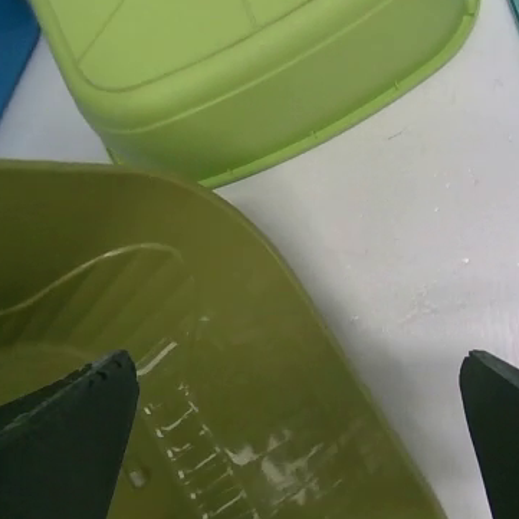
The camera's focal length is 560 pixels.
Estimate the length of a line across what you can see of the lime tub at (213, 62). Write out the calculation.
True span ≈ 22.6 cm
Edge pixels: (59, 66), (439, 66)
Apparent span = 439 − 59 = 380 px
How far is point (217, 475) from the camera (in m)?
0.31
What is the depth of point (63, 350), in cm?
30.6
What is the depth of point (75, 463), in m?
0.11
